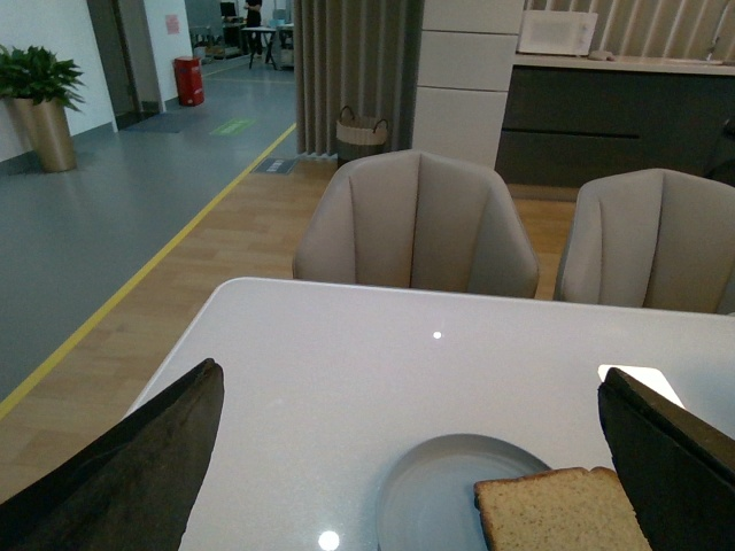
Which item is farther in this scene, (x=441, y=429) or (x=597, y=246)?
(x=597, y=246)

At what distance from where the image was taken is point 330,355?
1.754 ft

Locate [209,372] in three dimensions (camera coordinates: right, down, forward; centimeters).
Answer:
(-3.2, 1.8, 9.2)

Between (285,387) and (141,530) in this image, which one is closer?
(141,530)

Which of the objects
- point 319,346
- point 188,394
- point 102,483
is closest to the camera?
point 102,483

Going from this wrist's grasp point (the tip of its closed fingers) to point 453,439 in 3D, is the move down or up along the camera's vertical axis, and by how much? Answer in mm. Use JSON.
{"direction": "down", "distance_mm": 118}

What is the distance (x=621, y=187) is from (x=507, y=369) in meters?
0.405

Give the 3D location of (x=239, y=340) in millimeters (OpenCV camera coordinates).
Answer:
(-155, 71, 556)

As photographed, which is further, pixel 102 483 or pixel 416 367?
pixel 416 367

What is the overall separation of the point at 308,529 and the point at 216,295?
0.355m

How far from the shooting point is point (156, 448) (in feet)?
0.242

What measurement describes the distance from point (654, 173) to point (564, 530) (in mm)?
624

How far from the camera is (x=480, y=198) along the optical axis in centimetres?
74.4

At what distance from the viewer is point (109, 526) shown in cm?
6.3

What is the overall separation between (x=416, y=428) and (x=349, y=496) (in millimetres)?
92

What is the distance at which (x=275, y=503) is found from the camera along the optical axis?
14.84 inches

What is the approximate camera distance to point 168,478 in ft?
0.255

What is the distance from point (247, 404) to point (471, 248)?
0.445 metres

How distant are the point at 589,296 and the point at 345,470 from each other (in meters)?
0.505

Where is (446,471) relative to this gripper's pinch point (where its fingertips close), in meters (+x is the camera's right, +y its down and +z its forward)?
(0.059, 0.142, 0.292)

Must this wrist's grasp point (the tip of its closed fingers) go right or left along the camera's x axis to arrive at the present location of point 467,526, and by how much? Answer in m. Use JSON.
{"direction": "right", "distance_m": 0.070}

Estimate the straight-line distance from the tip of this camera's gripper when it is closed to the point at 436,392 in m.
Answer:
0.399

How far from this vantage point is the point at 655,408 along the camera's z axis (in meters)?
0.083

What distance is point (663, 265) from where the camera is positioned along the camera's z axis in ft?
2.381

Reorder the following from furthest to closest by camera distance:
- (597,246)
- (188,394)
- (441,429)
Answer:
(597,246), (441,429), (188,394)

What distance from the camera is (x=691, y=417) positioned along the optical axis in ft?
0.265

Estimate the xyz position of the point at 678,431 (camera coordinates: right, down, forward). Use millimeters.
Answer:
(53, 25, 77)
